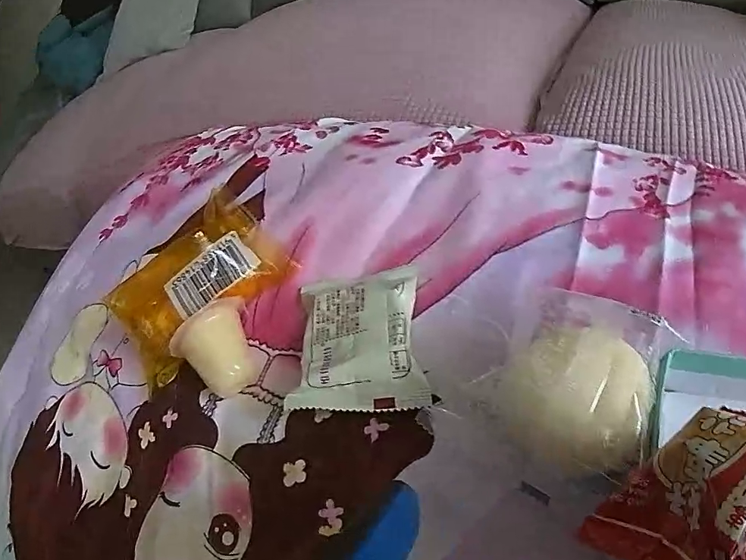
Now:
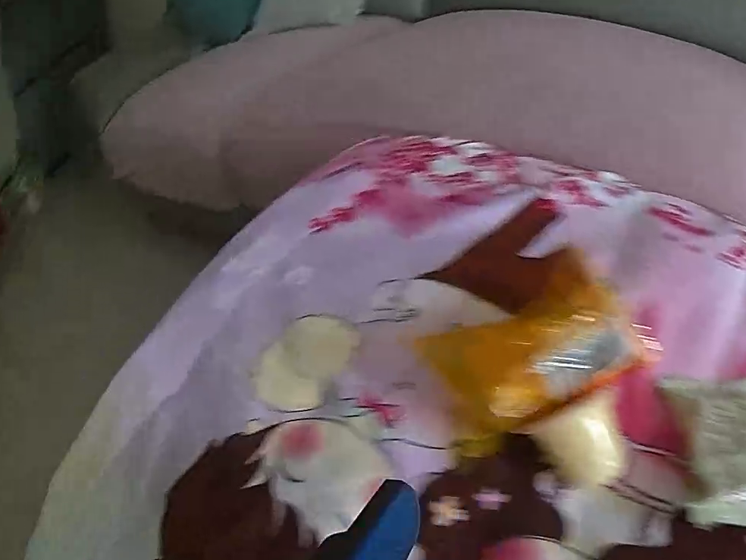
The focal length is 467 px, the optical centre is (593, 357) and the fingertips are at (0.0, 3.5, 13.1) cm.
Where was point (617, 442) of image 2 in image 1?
[241, 349]
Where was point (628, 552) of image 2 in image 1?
[249, 451]
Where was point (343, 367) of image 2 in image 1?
[96, 340]
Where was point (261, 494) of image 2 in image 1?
[55, 451]
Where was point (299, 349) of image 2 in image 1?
[76, 335]
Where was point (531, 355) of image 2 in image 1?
[164, 285]
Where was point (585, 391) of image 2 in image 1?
[203, 307]
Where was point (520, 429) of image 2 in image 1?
[170, 352]
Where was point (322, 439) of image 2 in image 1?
[83, 398]
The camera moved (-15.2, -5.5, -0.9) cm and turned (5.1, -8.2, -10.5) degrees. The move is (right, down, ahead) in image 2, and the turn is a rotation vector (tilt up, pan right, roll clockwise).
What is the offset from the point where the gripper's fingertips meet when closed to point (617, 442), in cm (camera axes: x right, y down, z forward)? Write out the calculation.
Match in image 1: (241, 349)
Lens distortion: too large to triangulate
Depth: about 21.1 cm
Right of the camera = (x - centre x) * depth / focal length = (617 - 593) * 21.1 / 467 = 1.1 cm
Down from the camera = (y - centre y) * depth / focal length = (442 - 357) * 21.1 / 467 = 3.8 cm
From the fingertips = (right, down, depth) - fingertips = (1.1, 3.8, 21.1) - (0.0, 3.5, 13.1) = (1.1, 0.3, 8.0) cm
Between the fingers? no
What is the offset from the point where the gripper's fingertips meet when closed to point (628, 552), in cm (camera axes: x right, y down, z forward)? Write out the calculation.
Match in image 1: (249, 451)
Lens distortion: too large to triangulate
Depth: about 19.5 cm
Right of the camera: about 1.6 cm
Down from the camera: about 8.7 cm
From the fingertips = (right, down, depth) - fingertips = (1.6, 8.7, 19.5) - (0.0, 3.5, 13.1) = (1.6, 5.2, 6.4) cm
Between the fingers? no
